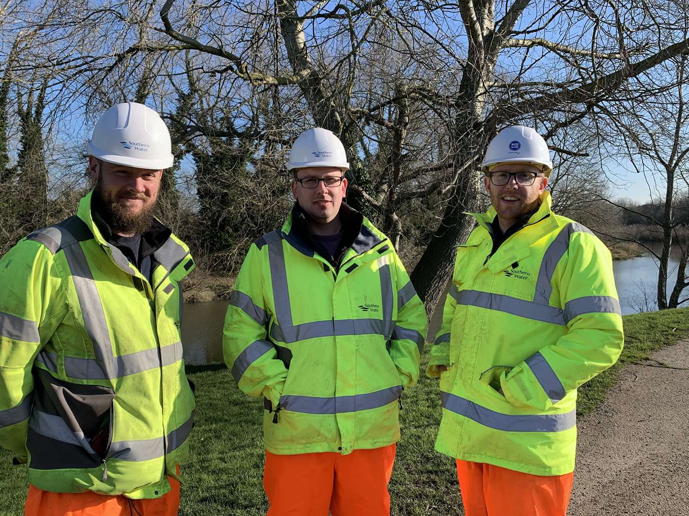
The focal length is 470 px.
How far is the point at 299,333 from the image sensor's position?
8.07 feet

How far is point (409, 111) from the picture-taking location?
5.80 m

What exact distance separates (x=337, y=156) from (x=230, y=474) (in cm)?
308

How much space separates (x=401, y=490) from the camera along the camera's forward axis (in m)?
3.84

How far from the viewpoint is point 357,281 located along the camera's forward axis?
101 inches

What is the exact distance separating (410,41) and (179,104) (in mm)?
3056

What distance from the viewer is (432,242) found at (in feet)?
22.6

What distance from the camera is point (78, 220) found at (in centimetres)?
210

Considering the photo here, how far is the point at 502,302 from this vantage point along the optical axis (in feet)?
8.00

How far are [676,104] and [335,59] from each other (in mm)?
3412

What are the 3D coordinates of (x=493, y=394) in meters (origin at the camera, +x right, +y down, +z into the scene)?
(0.74, 0.68, 2.37)

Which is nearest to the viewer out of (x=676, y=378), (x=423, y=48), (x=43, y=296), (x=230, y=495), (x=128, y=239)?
(x=43, y=296)

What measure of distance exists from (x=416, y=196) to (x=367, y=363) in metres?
4.37

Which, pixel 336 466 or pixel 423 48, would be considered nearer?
pixel 336 466

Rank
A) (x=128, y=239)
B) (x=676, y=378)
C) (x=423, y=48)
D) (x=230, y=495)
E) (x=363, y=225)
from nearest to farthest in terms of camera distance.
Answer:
(x=128, y=239), (x=363, y=225), (x=230, y=495), (x=423, y=48), (x=676, y=378)

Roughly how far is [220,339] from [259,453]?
10.9 meters

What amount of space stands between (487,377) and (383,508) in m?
0.90

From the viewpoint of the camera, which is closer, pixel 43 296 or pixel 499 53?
pixel 43 296

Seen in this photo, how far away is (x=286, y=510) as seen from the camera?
2.38 meters

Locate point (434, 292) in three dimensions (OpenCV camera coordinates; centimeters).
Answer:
(130, 49, 683)

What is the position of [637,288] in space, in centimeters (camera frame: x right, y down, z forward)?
(1348, 139, 2192)

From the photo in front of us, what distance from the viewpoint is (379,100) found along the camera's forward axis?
5.96 meters
